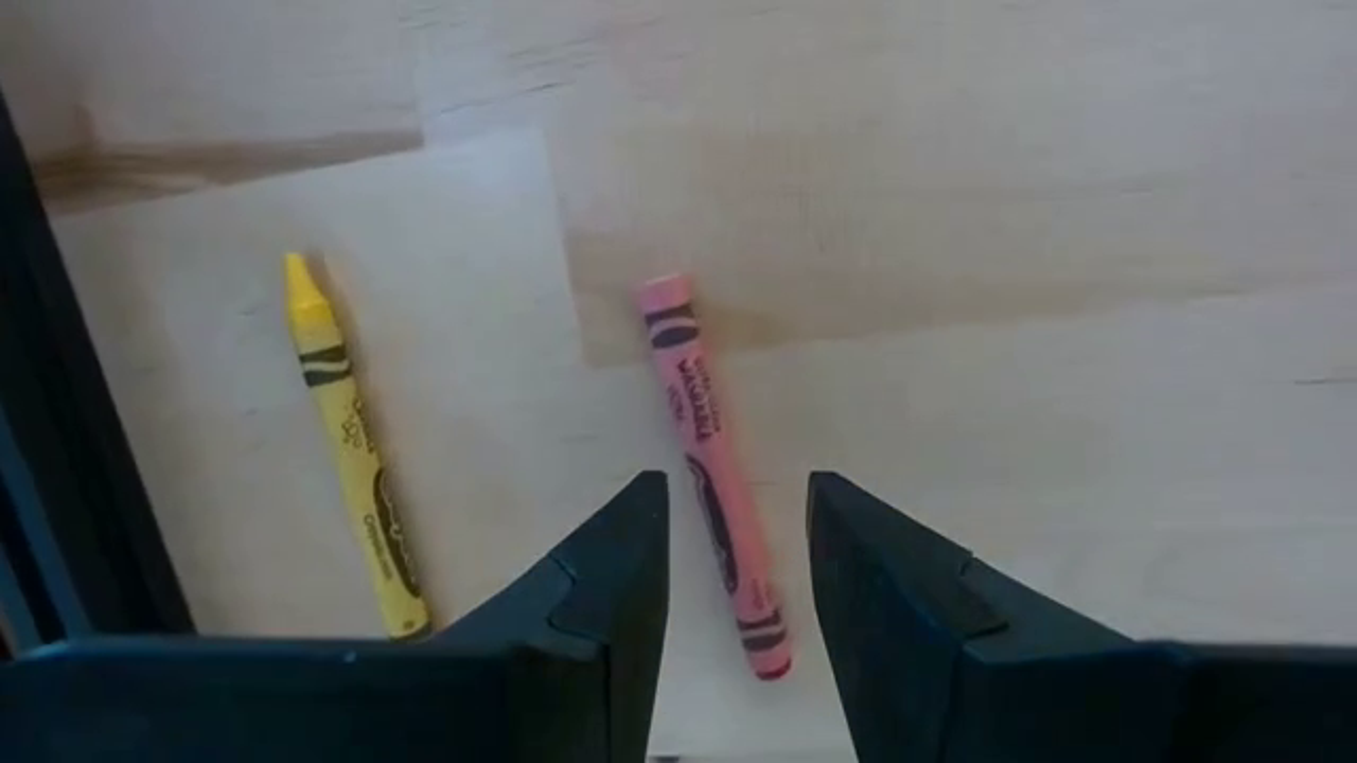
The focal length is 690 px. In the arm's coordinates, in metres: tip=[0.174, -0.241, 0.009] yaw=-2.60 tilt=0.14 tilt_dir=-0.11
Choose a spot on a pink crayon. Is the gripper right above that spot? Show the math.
Pink crayon: pixel (711, 499)
Where the gripper would land: (750, 456)
Gap right in the image ~ -0.007 m
Gap up in the image ~ -0.008 m
Image right, in the arm's axes = (cos(yaw), sin(yaw)) = (cos(-2.60), sin(-2.60)) = (-0.857, -0.516)
Image up, in the arm's axes = (-sin(yaw), cos(yaw)) = (0.516, -0.857)
Move = gap right * image right + gap up * image up = -0.007 * (-0.857, -0.516) + (-0.008) * (0.516, -0.857) = (0.002, 0.010) m
Target = tip + move = (0.174, -0.241) + (0.002, 0.010) = (0.176, -0.231) m
Length of the move = sqrt(0.002**2 + 0.010**2) = 0.010 m
Lined up (within 0.02 m)? 0.010 < 0.02, so yes
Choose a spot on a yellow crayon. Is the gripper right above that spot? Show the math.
Yellow crayon: pixel (348, 444)
Where the gripper would land: (750, 456)
Gap right in the image ~ -0.084 m
Gap up in the image ~ -0.001 m
Image right, in the arm's axes = (cos(yaw), sin(yaw)) = (cos(-2.60), sin(-2.60)) = (-0.857, -0.516)
Image up, in the arm's axes = (-sin(yaw), cos(yaw)) = (0.516, -0.857)
Move = gap right * image right + gap up * image up = -0.084 * (-0.857, -0.516) + (-0.001) * (0.516, -0.857) = (0.071, 0.044) m
Target = tip + move = (0.174, -0.241) + (0.071, 0.044) = (0.245, -0.197) m
Length of the move = sqrt(0.071**2 + 0.044**2) = 0.084 m
Lined up (within 0.02 m)? 0.084 >= 0.02, so no
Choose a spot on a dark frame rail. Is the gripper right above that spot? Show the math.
Dark frame rail: pixel (51, 403)
Where the gripper would land: (750, 456)
Gap right in the image ~ -0.147 m
Gap up in the image ~ 0.007 m
Image right, in the arm's axes = (cos(yaw), sin(yaw)) = (cos(-2.60), sin(-2.60)) = (-0.857, -0.516)
Image up, in the arm's axes = (-sin(yaw), cos(yaw)) = (0.516, -0.857)
Move = gap right * image right + gap up * image up = -0.147 * (-0.857, -0.516) + 0.007 * (0.516, -0.857) = (0.130, 0.070) m
Target = tip + move = (0.174, -0.241) + (0.130, 0.070) = (0.304, -0.171) m
Length of the move = sqrt(0.130**2 + 0.070**2) = 0.148 m
Lined up (within 0.02 m)? 0.148 >= 0.02, so no
